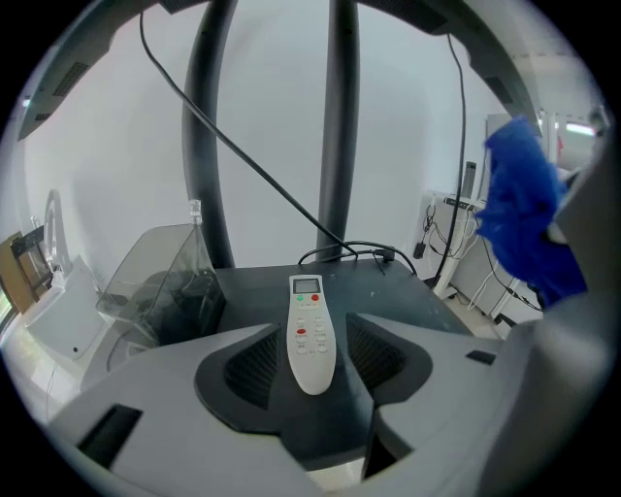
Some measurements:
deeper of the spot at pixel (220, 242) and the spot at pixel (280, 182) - the spot at pixel (280, 182)
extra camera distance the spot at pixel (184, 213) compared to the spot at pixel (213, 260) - 28.4cm
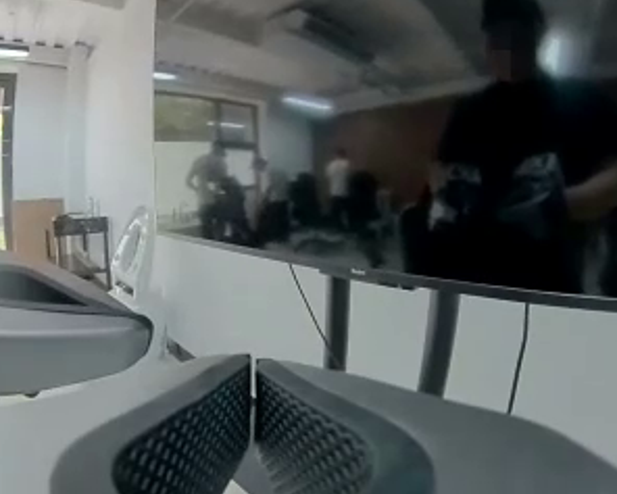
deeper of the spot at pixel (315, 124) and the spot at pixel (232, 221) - the spot at pixel (232, 221)
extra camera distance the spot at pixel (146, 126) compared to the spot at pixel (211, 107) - 121.7cm
